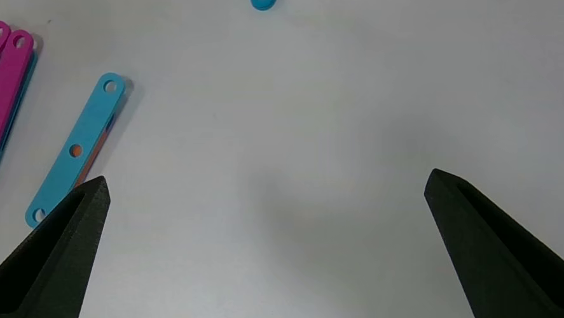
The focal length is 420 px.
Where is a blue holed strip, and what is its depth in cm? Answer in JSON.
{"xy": [101, 108], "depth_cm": 28.4}
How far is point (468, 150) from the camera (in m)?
0.257
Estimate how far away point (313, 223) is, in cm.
26.4
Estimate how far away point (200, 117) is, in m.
0.284
